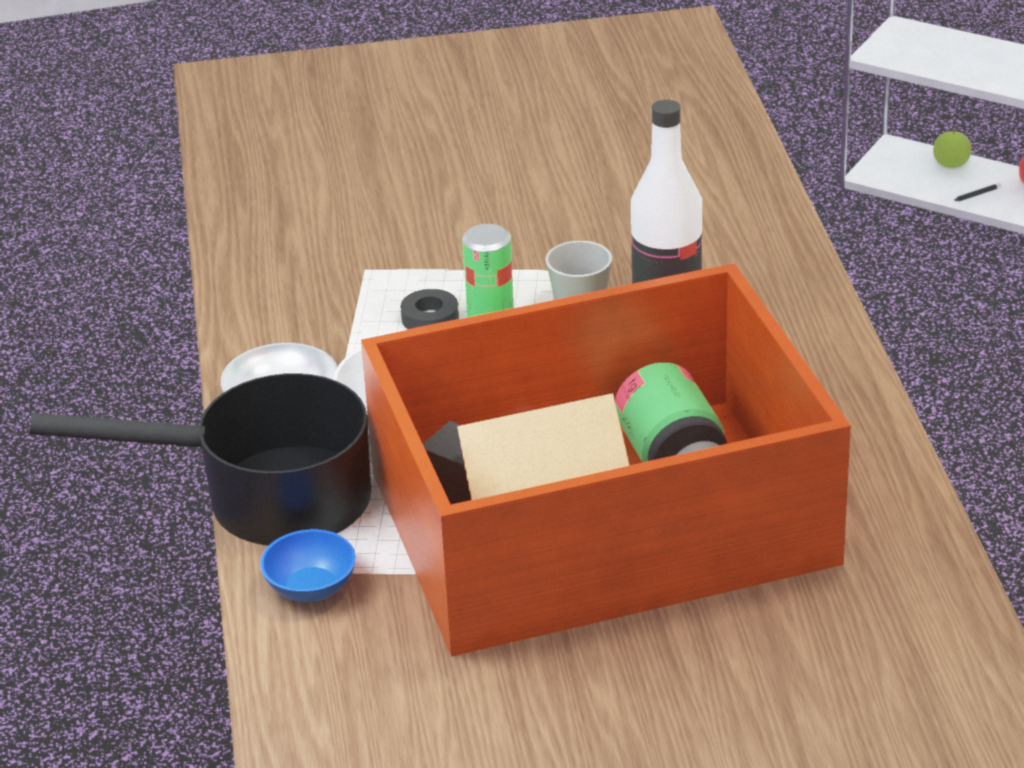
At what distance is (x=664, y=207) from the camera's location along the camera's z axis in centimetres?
254.7

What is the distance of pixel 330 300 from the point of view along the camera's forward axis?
9.147 ft

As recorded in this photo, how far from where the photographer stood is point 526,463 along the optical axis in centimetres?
230.7

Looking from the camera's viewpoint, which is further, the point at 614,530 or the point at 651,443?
the point at 651,443

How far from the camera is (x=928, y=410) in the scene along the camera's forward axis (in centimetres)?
388.1

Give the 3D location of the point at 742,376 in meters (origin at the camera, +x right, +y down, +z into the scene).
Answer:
(0.240, -0.008, 2.516)

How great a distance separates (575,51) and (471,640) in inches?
47.43

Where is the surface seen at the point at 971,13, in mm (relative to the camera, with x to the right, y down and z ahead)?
(948, -764, 4989)

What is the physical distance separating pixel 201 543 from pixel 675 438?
4.665ft

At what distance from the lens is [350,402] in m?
2.486

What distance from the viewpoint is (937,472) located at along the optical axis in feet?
8.143

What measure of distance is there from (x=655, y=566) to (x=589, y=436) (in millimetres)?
139

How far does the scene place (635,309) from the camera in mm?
2485

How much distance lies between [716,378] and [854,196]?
1.929 metres

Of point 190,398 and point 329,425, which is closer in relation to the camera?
point 329,425

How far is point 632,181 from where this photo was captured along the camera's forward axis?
297.7 centimetres

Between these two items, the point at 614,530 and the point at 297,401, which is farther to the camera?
the point at 297,401

